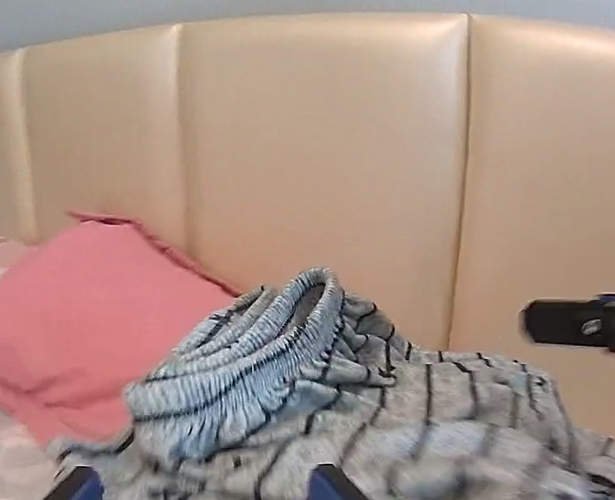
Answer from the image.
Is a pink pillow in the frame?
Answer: Yes.
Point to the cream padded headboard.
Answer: (x=321, y=154)
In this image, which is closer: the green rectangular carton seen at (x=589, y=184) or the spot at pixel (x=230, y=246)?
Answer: No green rectangular carton in view.
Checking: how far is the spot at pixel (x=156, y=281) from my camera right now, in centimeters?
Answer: 85.4
